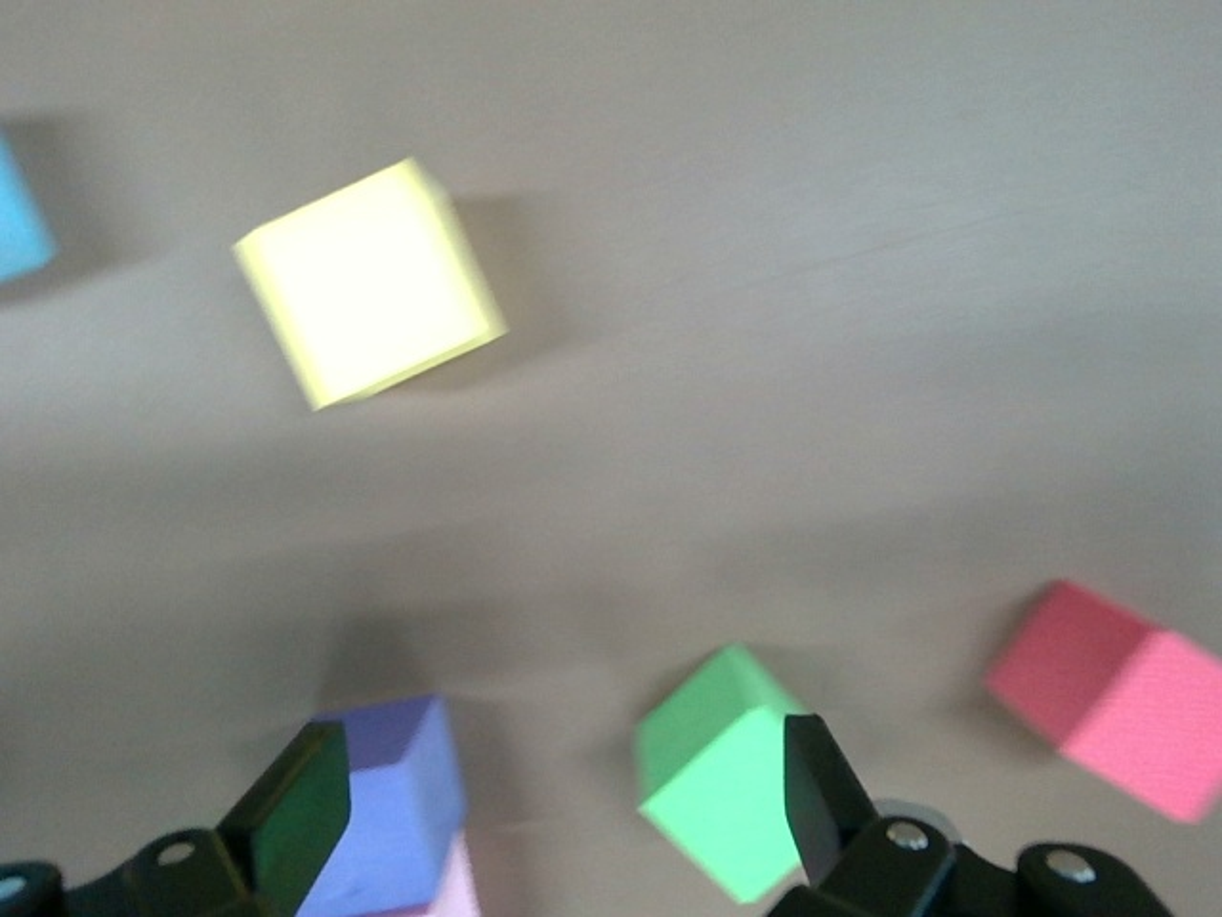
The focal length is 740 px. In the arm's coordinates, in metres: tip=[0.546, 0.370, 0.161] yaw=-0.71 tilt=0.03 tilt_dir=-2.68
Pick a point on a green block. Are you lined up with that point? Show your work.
Green block: at (736, 765)
Going straight down, the gripper lands at: (591, 545)
Offset right in the image ≈ 0.056 m
Offset up in the image ≈ -0.072 m
Image right, in the arm's axes = (cos(yaw), sin(yaw)) = (cos(-0.71), sin(-0.71)) = (0.758, -0.652)
Image up, in the arm's axes = (-sin(yaw), cos(yaw)) = (0.652, 0.758)
Move = offset right * image right + offset up * image up = 0.056 * (0.758, -0.652) + (-0.072) * (0.652, 0.758) = (-0.004, -0.091) m
New position = tip + move = (0.546, 0.370) + (-0.004, -0.091) = (0.542, 0.279) m
Distance to move = sqrt((-0.004)^2 + (-0.091)^2) = 0.091 m
Lined up (within 0.02 m)? 0.091 >= 0.02, so no
